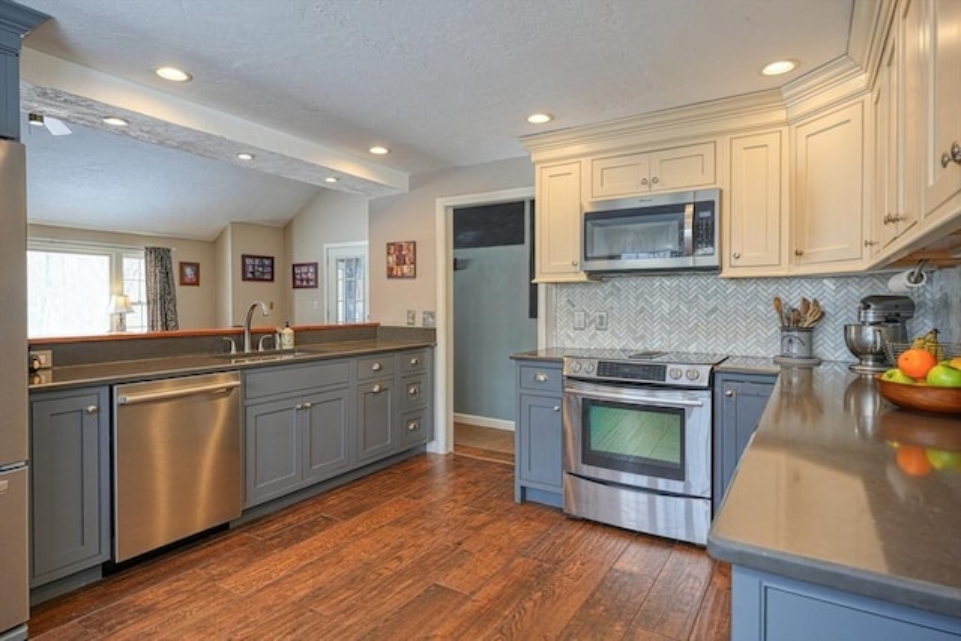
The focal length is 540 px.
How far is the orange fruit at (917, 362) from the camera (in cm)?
149.8
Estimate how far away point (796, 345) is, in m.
2.857
